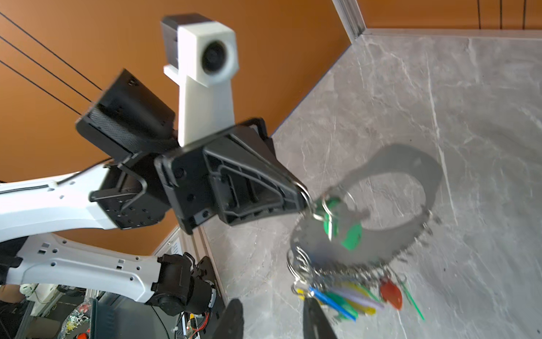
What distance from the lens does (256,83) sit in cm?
70.9

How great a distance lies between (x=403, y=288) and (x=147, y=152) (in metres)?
0.361

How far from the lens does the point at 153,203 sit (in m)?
0.269

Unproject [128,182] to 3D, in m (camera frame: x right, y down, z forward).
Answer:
(-0.157, 0.013, 0.270)

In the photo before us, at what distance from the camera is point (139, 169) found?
0.254 m

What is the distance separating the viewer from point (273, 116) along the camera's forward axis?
77.2cm

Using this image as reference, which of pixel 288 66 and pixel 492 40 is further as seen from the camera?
pixel 288 66

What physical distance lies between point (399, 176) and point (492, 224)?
0.138 m

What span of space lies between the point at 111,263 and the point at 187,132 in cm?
34.4

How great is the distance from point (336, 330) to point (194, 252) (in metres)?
0.434

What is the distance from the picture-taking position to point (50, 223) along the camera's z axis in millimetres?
289

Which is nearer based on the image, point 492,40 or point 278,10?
point 492,40

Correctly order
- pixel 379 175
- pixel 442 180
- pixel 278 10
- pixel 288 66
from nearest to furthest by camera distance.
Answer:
pixel 442 180 < pixel 379 175 < pixel 278 10 < pixel 288 66

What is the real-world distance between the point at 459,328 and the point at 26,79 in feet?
2.727

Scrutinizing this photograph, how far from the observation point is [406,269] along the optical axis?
34.7 centimetres

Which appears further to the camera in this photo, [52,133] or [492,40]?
[52,133]

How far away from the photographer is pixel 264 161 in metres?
0.168

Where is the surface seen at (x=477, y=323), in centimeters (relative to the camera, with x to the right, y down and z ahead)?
(23.6, 16.4, 27.8)

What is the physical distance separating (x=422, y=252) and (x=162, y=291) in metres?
0.427

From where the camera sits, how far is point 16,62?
19.23 inches

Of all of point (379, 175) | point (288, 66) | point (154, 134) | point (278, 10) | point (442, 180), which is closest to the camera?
point (154, 134)

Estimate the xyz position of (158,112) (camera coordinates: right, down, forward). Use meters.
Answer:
(-0.107, -0.051, 0.234)

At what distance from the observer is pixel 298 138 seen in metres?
0.650
